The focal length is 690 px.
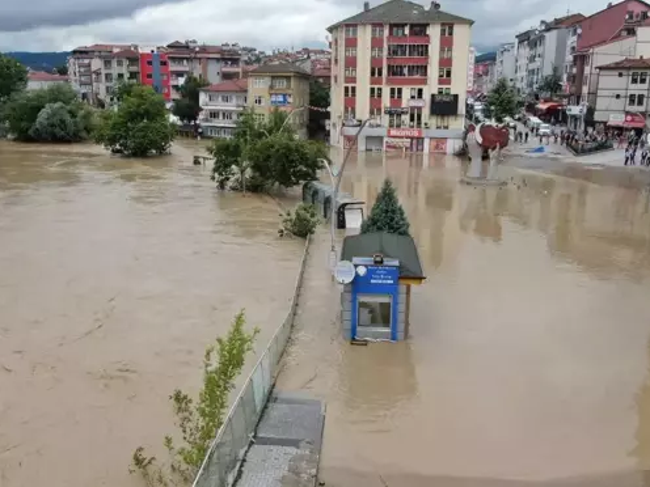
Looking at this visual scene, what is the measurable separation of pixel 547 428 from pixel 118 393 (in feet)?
31.3

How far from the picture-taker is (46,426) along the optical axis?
14516 mm

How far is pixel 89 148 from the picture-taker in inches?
3027

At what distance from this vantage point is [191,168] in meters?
59.2

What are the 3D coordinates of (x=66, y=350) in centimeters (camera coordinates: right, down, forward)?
(-685, 283, 1838)

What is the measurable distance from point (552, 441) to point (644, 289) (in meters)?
12.5

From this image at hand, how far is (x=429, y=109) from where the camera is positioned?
6965 cm

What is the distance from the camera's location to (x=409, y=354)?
18002 millimetres

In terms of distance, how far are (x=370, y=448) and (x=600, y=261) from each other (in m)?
18.0

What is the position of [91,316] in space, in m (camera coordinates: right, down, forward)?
(-7.06, 2.20, 20.94)

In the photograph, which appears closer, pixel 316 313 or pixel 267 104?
pixel 316 313

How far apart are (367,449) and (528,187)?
36.3 m

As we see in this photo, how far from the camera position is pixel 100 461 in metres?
13.2

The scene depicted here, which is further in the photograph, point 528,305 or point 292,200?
point 292,200

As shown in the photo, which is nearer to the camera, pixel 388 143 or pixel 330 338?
pixel 330 338

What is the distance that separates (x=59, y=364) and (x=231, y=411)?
8.56 meters

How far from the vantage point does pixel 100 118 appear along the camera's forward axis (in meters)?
79.2

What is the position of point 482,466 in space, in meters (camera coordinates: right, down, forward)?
(2.98, 4.22, 12.99)

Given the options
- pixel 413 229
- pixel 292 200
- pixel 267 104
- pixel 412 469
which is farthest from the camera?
pixel 267 104

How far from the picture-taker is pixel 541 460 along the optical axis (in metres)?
13.2

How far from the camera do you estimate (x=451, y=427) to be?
1438 cm

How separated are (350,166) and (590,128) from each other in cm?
3177

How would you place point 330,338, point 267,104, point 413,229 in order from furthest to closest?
point 267,104 > point 413,229 > point 330,338
